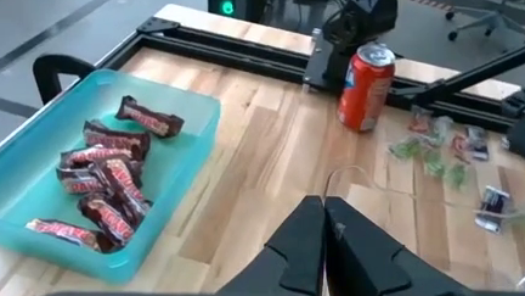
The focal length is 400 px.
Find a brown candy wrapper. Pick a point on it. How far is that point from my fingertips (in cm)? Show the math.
Where the fingertips would meet: pixel (326, 217), depth ≈ 11.0 cm
Brown candy wrapper: pixel (130, 140), depth ≈ 49.8 cm
Ahead = object depth − fingertip depth = 49.8 − 11.0 = 38.8 cm
Right of the fingertips ≈ -21.3 cm
Down from the fingertips ≈ -2.8 cm
Total distance = √(ahead² + right² + down²) = √(38.8² + (-21.3)² + (-2.8)²) = 44.4 cm
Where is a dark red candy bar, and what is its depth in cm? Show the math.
Location: (162, 124)
Opposite edges: (120, 106), (178, 131)
Apparent span = √((178 − 120)² + (131 − 106)²) = 63 px
Real span ≈ 8.9 cm
Distance = focal length × real span / apparent span = 400 × 8.9 / 63 = 56.5 cm
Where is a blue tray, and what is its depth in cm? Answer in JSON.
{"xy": [11, 193], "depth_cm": 44.0}
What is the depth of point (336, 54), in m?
0.662
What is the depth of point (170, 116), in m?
0.547
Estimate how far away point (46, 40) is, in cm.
225.0
